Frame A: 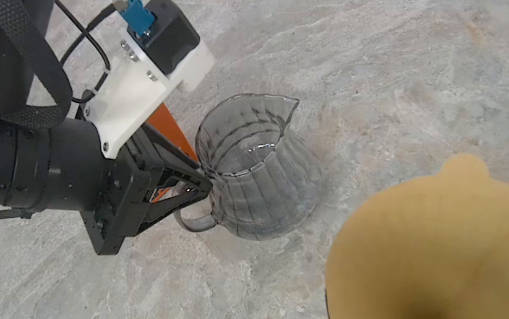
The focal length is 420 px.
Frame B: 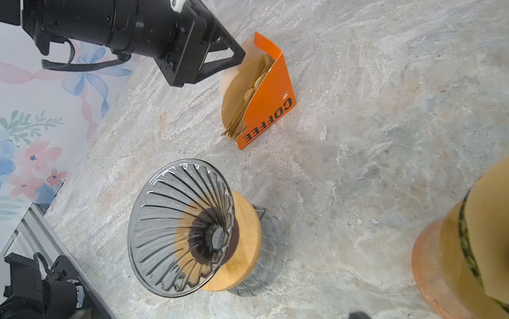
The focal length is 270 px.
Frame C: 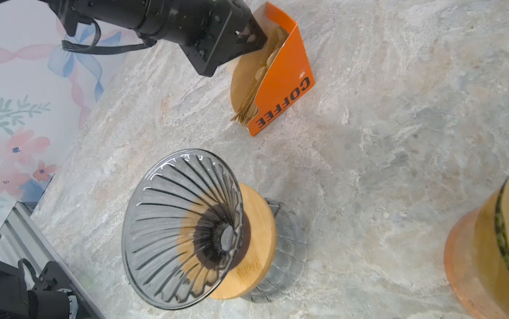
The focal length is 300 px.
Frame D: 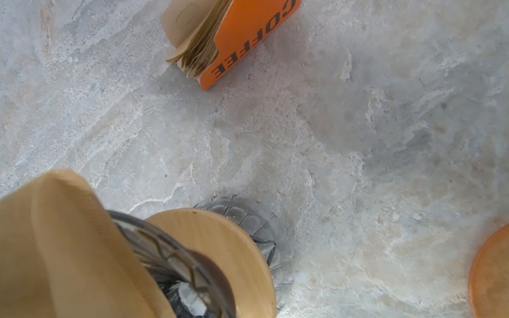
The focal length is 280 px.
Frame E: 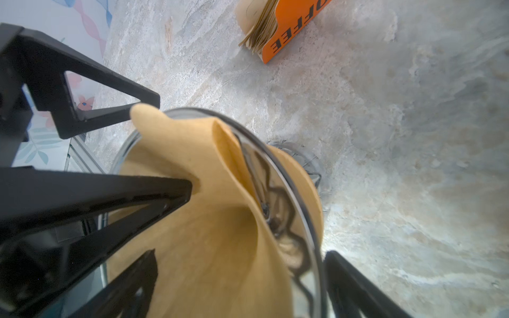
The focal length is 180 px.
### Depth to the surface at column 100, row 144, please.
0.43 m.

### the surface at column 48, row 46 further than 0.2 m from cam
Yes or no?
No.

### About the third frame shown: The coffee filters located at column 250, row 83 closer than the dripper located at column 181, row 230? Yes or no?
No.

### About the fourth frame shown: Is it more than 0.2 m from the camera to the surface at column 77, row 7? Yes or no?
Yes.

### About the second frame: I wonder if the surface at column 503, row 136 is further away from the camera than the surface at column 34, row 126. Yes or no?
No.

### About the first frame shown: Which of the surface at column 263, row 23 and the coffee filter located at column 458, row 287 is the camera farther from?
The surface at column 263, row 23.

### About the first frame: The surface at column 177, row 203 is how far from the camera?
0.33 m.

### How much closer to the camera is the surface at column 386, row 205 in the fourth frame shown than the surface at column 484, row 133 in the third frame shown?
0.08 m.

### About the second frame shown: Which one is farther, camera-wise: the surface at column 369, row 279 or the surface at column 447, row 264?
The surface at column 369, row 279.

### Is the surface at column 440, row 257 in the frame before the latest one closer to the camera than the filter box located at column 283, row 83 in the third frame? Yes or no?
Yes.

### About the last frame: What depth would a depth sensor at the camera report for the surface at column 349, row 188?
0.19 m.

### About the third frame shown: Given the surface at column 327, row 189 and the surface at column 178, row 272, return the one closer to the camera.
The surface at column 178, row 272.

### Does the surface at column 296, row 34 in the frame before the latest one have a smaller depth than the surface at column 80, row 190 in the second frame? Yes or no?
Yes.

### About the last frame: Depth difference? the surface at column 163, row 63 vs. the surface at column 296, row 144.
0.11 m.

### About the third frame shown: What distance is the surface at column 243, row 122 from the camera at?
0.41 m.

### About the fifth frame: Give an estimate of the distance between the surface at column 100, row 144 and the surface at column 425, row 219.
0.58 m.

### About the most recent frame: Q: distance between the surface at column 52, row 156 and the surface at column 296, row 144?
0.65 m.

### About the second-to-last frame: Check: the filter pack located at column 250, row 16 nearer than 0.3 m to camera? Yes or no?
Yes.

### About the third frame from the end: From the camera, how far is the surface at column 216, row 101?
0.49 m.

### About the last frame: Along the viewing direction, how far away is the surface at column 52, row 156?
0.49 m.

